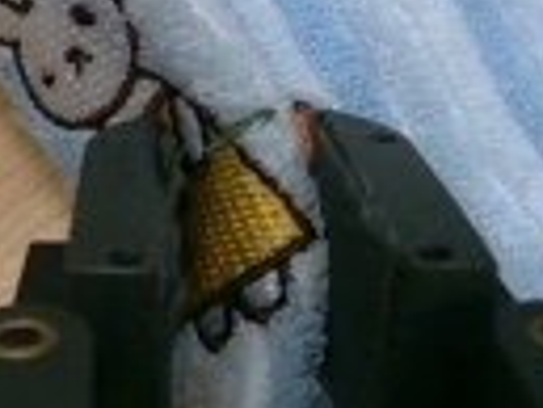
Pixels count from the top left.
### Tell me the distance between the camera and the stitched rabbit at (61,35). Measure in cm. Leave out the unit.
9.5

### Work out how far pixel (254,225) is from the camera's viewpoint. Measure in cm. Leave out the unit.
9.2

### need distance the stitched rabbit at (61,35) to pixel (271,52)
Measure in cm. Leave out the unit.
2.6

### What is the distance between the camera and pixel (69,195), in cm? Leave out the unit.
10.8

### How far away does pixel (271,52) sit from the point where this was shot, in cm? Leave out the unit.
10.9

